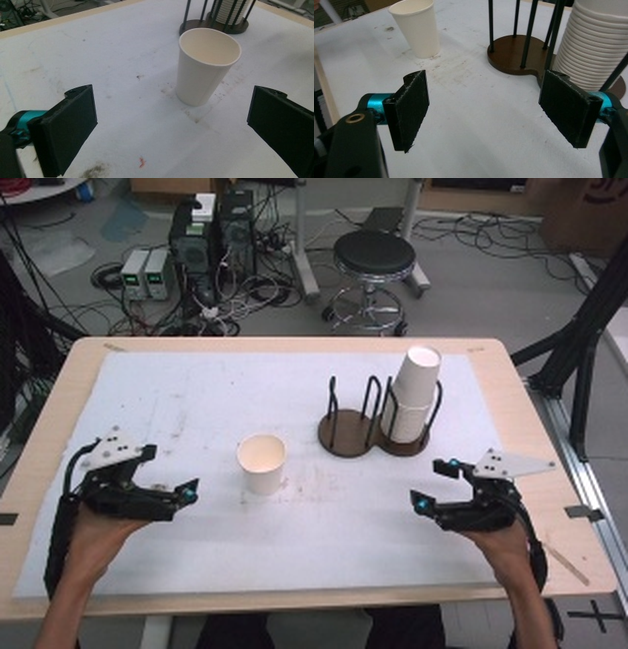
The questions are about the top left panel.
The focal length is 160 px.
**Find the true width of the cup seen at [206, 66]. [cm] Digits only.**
6

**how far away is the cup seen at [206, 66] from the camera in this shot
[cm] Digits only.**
17

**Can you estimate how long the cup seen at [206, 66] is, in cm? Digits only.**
10

